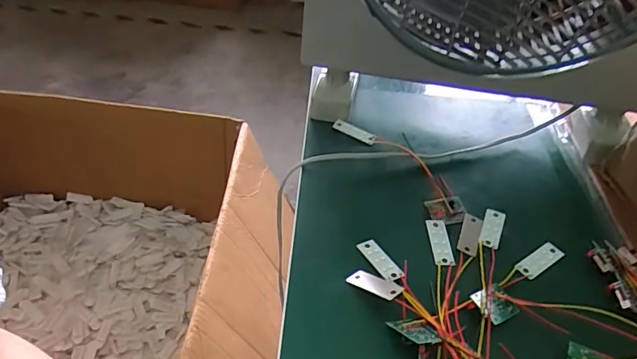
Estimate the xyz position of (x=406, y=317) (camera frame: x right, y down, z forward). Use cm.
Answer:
(6.2, 9.9, 33.3)

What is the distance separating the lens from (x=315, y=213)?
0.424 metres

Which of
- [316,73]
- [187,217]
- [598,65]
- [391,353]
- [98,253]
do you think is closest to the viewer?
[391,353]

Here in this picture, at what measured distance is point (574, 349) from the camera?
0.320m

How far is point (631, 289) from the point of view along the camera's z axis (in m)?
0.368

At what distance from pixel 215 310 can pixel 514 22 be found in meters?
0.486

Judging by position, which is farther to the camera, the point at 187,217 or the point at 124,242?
the point at 187,217

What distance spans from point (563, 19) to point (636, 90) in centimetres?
9.9

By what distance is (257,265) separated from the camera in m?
0.742

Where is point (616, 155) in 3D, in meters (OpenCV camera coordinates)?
(0.270, -0.021, 0.451)

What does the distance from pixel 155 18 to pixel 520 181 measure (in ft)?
7.273

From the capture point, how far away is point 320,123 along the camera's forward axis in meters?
0.498

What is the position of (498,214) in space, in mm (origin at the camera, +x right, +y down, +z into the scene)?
(159, 32, 426)

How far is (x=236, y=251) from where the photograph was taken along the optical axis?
69.7 centimetres

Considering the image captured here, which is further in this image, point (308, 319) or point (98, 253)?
point (98, 253)

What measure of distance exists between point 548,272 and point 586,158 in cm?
15.5

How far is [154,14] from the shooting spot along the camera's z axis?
7.473 feet

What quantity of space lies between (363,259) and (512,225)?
5.53 inches

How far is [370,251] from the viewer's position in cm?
38.4

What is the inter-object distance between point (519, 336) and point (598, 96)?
26.0 cm

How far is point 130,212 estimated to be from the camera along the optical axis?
1.051m

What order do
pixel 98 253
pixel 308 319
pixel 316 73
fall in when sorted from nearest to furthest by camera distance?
pixel 308 319 → pixel 316 73 → pixel 98 253

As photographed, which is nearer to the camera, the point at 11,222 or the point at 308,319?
the point at 308,319
